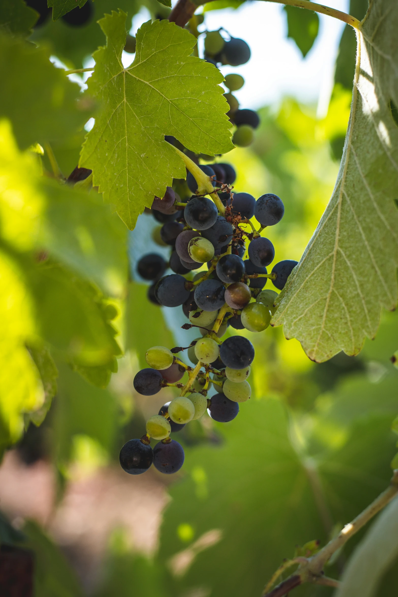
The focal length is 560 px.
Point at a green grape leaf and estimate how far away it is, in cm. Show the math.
Location: (149, 113)
Edge pixels: (128, 225), (168, 21)
Size in the image = √((168 − 128)² + (225 − 21)²) = 208 px
True size ≈ 9.5 cm
Depth = focal length × true size ÷ size in the image = 560 × 9.5 ÷ 208 = 25.6 cm
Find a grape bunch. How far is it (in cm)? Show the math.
Location: (206, 308)
Edge pixels: (168, 473), (234, 172)
Size in the image = √((234 − 168)² + (473 − 172)²) = 308 px
True size ≈ 14.0 cm
Depth = focal length × true size ÷ size in the image = 560 × 14.0 ÷ 308 = 25.5 cm
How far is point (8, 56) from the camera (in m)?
0.193
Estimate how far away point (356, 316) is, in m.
0.247
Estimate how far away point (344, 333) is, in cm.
25.0
